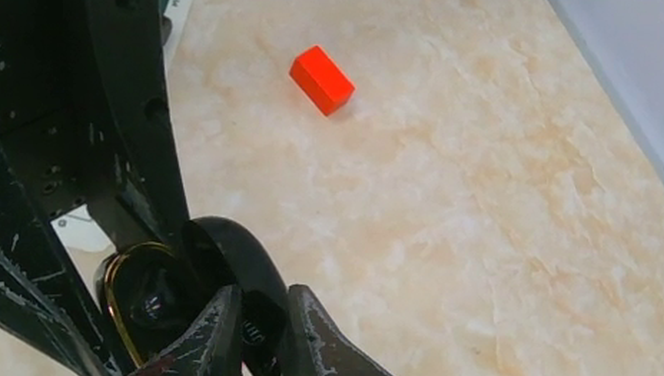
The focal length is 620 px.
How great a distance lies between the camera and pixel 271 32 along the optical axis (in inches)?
21.31

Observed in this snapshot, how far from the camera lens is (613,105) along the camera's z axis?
2.071 ft

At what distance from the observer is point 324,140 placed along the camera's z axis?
1.700 ft

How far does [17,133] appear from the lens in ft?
0.552

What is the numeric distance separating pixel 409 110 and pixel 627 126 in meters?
0.241

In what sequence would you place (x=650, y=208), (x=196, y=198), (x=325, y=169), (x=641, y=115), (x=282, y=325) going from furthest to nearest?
1. (x=641, y=115)
2. (x=650, y=208)
3. (x=325, y=169)
4. (x=196, y=198)
5. (x=282, y=325)

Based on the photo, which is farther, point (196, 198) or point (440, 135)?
point (440, 135)

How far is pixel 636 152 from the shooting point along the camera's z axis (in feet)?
2.022

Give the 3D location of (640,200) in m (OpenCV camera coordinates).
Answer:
(0.285, 0.013, 0.596)

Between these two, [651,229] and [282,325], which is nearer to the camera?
[282,325]

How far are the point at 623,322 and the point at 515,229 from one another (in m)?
0.121

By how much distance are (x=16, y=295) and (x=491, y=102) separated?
1.623ft

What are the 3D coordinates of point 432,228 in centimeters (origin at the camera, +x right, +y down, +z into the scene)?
(8.2, 3.4, 51.9)

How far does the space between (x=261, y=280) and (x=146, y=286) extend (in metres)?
0.028

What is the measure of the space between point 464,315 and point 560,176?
0.170 metres

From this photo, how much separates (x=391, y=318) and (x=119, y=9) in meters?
0.373

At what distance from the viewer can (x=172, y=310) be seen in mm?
147

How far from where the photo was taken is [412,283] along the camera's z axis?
49.6 centimetres

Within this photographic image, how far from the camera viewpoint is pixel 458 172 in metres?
0.547

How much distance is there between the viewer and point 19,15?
14.5 centimetres

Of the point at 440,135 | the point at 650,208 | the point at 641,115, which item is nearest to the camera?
the point at 440,135

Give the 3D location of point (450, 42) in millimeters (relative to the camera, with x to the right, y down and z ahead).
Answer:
(110, -137, 597)

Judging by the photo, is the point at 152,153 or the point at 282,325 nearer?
the point at 282,325
